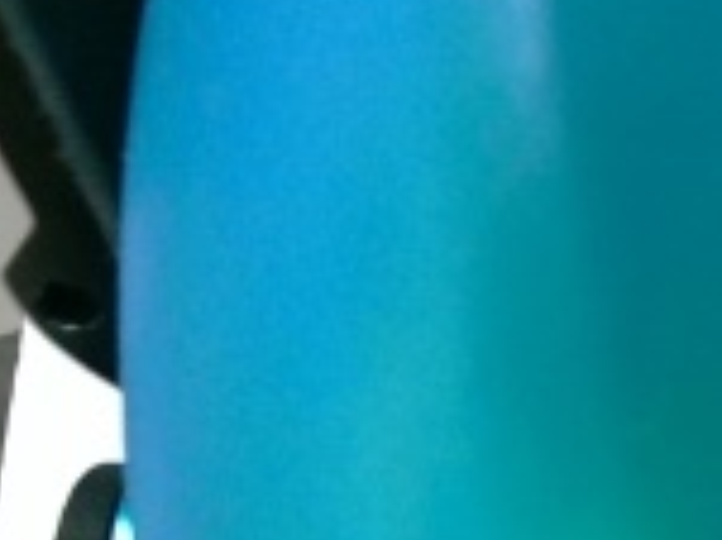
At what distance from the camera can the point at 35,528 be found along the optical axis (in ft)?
1.065

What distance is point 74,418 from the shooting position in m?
0.342

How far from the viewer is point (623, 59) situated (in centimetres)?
4.5

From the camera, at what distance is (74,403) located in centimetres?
34.4

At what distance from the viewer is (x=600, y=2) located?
0.045 meters

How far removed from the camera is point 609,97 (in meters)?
0.045

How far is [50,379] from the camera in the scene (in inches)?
13.85
